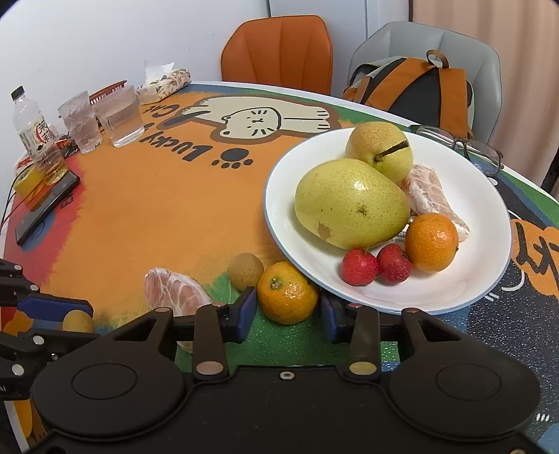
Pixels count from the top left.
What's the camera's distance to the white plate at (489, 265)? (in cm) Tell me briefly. 14.0 cm.
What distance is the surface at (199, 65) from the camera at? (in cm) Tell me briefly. Maybe 86.0 cm.
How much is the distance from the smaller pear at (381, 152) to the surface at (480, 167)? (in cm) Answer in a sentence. The distance is about 19.6 cm.
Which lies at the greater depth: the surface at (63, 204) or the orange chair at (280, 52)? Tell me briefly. the orange chair at (280, 52)
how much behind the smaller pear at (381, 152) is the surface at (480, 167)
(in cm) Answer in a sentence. The gap is 8.2 cm.
